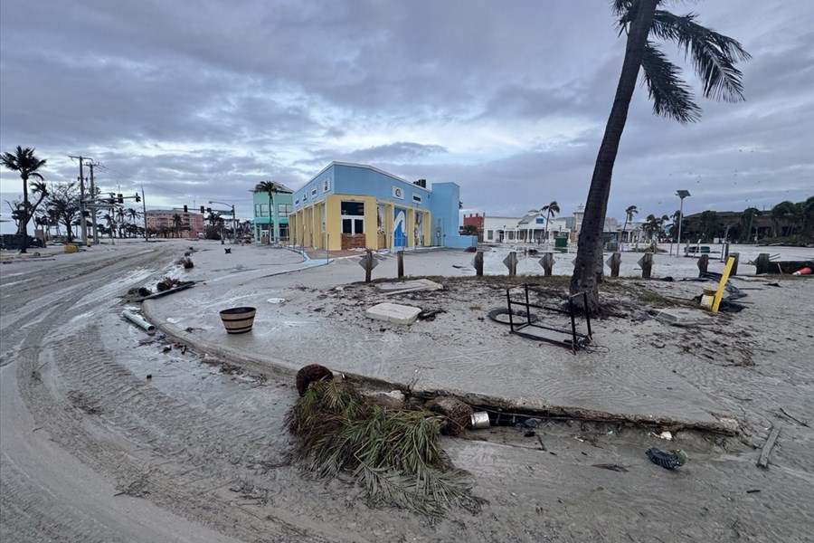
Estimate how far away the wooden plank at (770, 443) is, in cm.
284.7
